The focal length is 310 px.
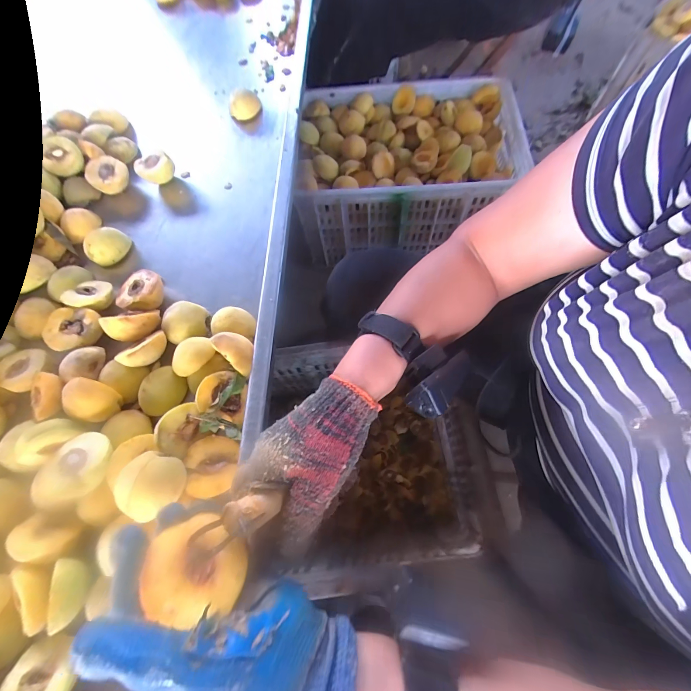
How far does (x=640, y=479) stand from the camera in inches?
8.24

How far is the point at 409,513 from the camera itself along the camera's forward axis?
0.64 m

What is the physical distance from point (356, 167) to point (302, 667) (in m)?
0.82

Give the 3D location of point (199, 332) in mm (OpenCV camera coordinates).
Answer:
(-191, -17, 411)

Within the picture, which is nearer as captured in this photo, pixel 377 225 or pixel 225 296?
pixel 225 296

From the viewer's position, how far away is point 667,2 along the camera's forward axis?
0.81 m

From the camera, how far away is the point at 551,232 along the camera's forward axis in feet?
0.79

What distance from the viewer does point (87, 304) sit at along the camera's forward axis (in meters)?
0.42

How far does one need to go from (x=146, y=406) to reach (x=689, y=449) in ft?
1.59

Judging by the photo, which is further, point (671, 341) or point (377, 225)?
point (377, 225)

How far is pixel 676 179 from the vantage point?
168mm

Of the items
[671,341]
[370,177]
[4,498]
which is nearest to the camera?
[671,341]

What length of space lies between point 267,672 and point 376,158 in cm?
80.2

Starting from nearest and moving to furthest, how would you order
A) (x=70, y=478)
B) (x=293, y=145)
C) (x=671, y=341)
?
(x=671, y=341) → (x=70, y=478) → (x=293, y=145)

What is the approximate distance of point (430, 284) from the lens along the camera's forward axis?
0.29m

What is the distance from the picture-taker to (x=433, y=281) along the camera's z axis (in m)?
0.29

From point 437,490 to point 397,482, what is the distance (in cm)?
8.8

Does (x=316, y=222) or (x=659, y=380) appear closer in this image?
(x=659, y=380)

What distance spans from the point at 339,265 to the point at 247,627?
1.127 ft

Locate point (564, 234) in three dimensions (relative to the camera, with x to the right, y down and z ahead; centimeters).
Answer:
(16.5, -8.3, 23.4)

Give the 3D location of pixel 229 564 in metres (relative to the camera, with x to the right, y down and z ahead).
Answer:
(-0.079, 0.148, 0.211)

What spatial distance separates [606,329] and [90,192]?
0.73m

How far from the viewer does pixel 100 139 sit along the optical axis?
54.4 centimetres
